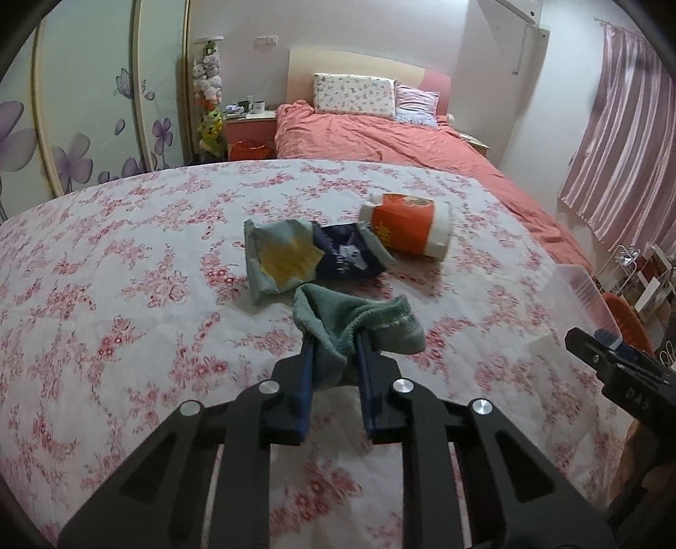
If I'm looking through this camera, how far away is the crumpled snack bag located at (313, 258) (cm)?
17 cm.
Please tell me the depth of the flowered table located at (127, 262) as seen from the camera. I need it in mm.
181 mm.
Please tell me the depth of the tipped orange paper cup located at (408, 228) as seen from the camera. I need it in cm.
21 cm.
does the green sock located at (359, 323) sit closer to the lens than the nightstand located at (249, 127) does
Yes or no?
Yes.
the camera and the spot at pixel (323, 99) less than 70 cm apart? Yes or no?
No.
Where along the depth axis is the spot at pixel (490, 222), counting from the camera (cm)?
31 cm.
